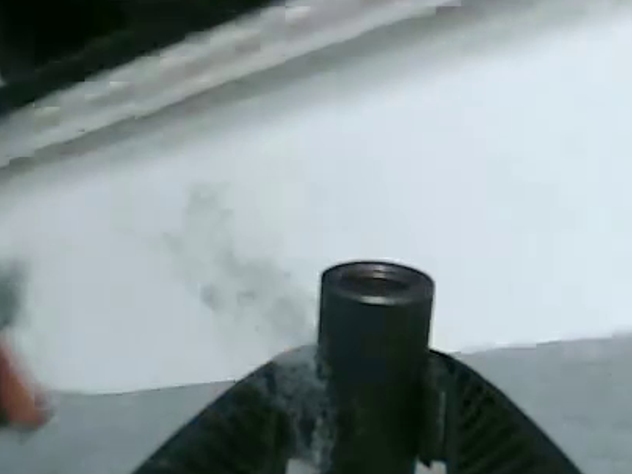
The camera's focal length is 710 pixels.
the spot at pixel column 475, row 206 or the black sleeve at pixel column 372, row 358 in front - the black sleeve at pixel column 372, row 358
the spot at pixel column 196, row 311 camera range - 63.4 centimeters
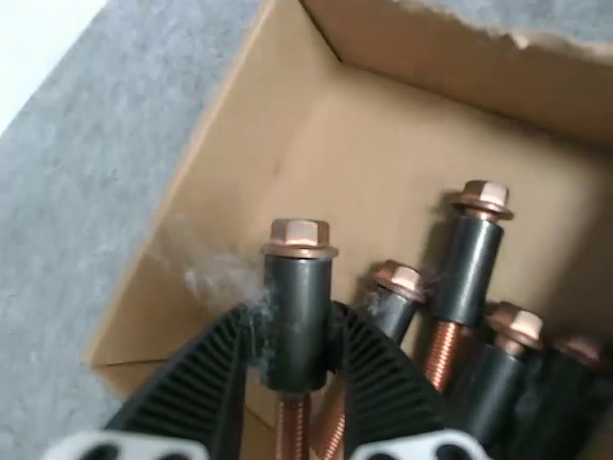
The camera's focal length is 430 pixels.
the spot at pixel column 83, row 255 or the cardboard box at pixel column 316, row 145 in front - the cardboard box at pixel column 316, row 145
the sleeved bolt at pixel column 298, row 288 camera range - 11.3 centimeters
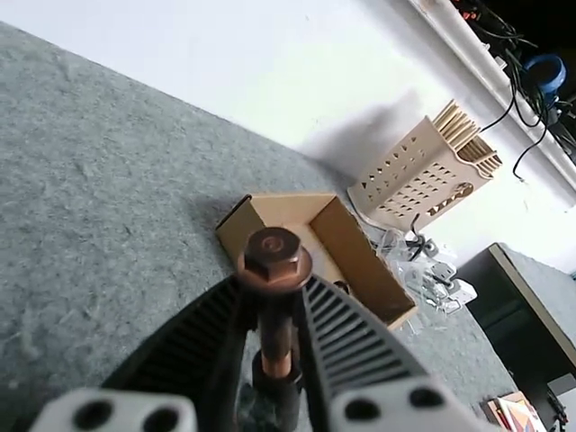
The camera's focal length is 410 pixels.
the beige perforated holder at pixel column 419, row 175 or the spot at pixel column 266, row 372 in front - the spot at pixel column 266, row 372
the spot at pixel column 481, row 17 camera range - 58.4 centimeters
